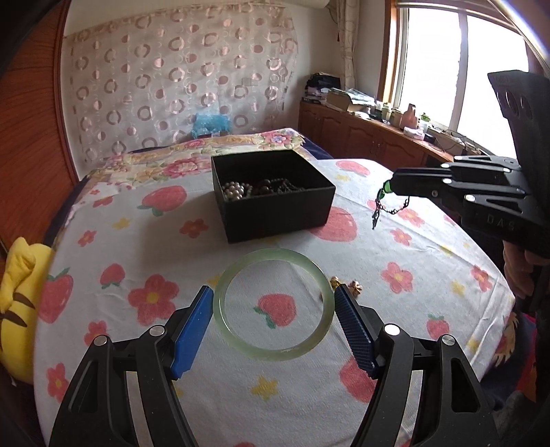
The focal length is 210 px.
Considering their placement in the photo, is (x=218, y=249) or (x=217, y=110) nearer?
(x=218, y=249)

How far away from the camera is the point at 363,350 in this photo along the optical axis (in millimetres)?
71

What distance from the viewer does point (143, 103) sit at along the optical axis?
4.493ft

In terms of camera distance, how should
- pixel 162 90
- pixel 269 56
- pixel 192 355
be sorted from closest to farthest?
pixel 192 355, pixel 162 90, pixel 269 56

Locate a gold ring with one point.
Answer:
(336, 283)

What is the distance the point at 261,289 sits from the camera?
0.19 m

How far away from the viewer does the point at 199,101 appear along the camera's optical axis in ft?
5.37

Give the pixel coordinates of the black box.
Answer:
(272, 193)

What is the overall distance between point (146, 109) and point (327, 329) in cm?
214.3

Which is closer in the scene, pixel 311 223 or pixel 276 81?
pixel 311 223

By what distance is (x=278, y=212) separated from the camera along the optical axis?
226mm

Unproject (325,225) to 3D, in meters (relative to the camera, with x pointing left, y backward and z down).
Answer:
(-0.066, -0.269, -0.011)

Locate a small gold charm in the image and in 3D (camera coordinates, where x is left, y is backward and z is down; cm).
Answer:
(356,287), at (-7.9, -19.1, 5.2)

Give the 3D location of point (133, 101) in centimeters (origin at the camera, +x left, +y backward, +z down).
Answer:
(127.5, -130.9, -119.5)

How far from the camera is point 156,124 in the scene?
157.0 centimetres

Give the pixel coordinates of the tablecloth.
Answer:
[430, 254]

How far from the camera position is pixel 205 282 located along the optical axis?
193 millimetres

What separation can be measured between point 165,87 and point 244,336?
2.09 m

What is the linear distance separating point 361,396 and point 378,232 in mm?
210

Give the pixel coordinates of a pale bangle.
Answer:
[273,304]

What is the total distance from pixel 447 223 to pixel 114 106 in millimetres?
2310

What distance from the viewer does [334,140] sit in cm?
175.3
